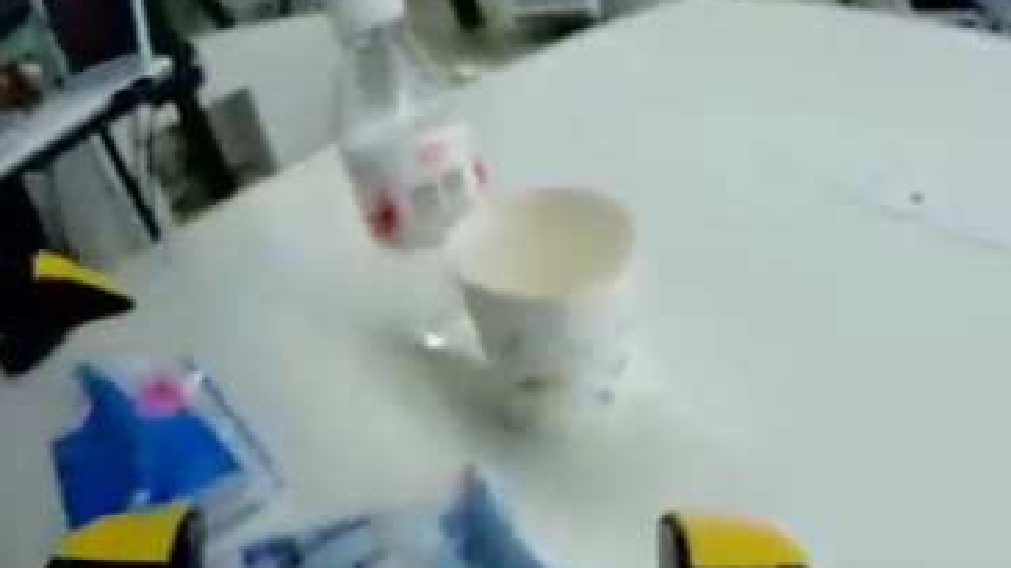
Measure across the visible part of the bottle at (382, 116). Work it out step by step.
Real span: about 5.1 cm
Endpoints: (336, 135), (449, 90)
Span in the image = sqrt((449 - 336)^2 + (135 - 90)^2) = 122 px
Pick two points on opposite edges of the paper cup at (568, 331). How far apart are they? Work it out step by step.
Real span: about 8.7 cm
Endpoints: (528, 196), (593, 411)
Span in the image = sqrt((593 - 528)^2 + (411 - 196)^2) = 225 px
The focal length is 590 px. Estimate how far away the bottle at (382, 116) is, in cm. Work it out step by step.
Distance = focal length * real span / span in the image = 590 * 5.1 / 122 = 24.7 cm
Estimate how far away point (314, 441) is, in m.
0.259
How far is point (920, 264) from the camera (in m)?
0.233
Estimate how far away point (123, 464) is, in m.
0.247
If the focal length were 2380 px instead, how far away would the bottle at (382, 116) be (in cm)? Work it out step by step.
Distance = focal length * real span / span in the image = 2380 * 5.1 / 122 = 99.5 cm
